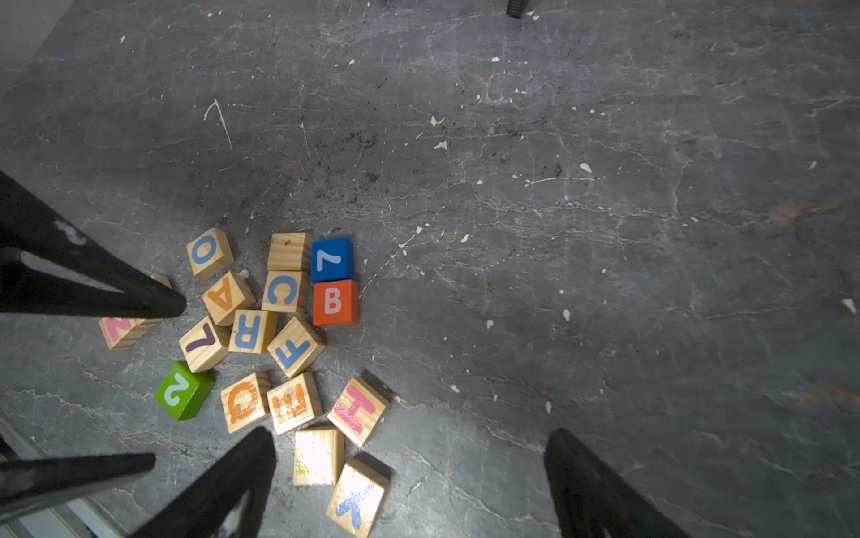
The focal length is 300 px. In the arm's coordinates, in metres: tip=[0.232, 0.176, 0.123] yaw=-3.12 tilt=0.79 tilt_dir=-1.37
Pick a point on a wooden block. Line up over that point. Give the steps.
Wooden block: pixel (243, 400)
Where the gripper would land: (446, 405)
Error right in the image: about -0.144 m
Error up in the image: about 0.001 m
Image right, in the arm's axes = (cos(yaw), sin(yaw)) = (cos(-3.12), sin(-3.12)) = (-1.000, -0.022)
Image up, in the arm's axes = (-sin(yaw), cos(yaw)) = (0.022, -1.000)
Move = error right * image right + error up * image up = -0.144 * (-1.000, -0.022) + 0.001 * (0.022, -1.000) = (0.144, 0.002) m
Goal = tip + move = (0.232, 0.176) + (0.144, 0.002) = (0.376, 0.178) m
Distance to move = sqrt(0.144^2 + 0.002^2) = 0.144 m
Lined up before moving (within 0.02 m)? 0.144 >= 0.02, so no
